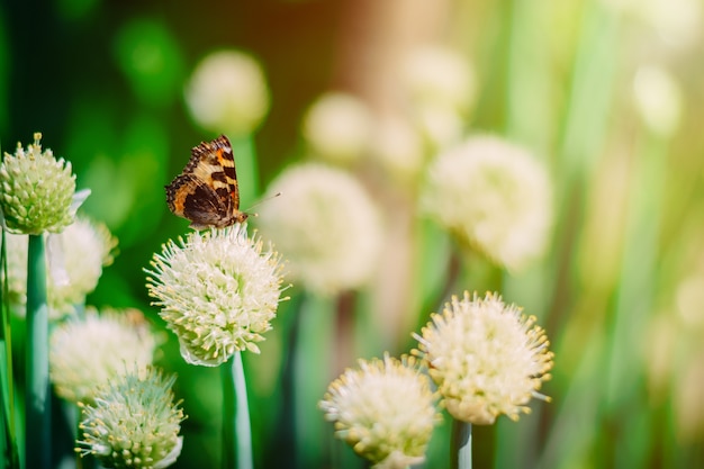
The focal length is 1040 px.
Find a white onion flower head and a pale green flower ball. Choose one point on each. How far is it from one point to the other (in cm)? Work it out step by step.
White onion flower head: at (485, 358), depth ~ 28.2 cm
Pale green flower ball: at (216, 292), depth ~ 29.3 cm
Gap in the image plane ~ 7.6 cm
Depth gap = 29.3 - 28.2 = 1.1 cm
Distance = sqrt(gap in the image plane**2 + depth gap**2) = sqrt(7.6**2 + 1.1**2) = 7.7 cm
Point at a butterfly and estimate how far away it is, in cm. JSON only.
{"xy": [207, 187], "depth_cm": 31.7}
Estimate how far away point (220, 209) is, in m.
0.319
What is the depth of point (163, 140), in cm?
34.4
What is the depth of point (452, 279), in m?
0.329
